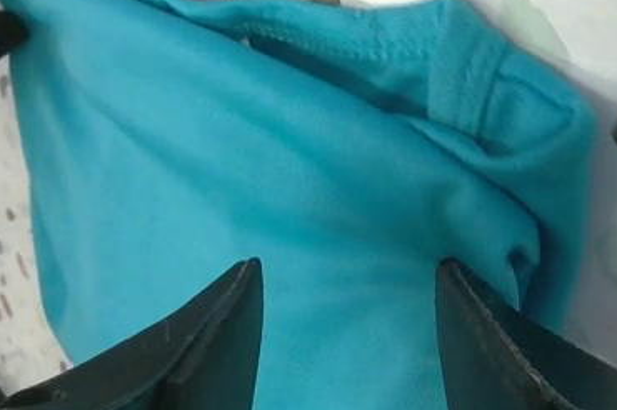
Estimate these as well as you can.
Exercise: find the lateral displacement from the fingertips to the teal fabric near (x=357, y=147). Answer in inches.
=> 0.1 inches right
How far is the teal fabric near (x=357, y=147) beyond where the jaws currently end, along the gripper axis? Answer in inches.
=> 1.0 inches
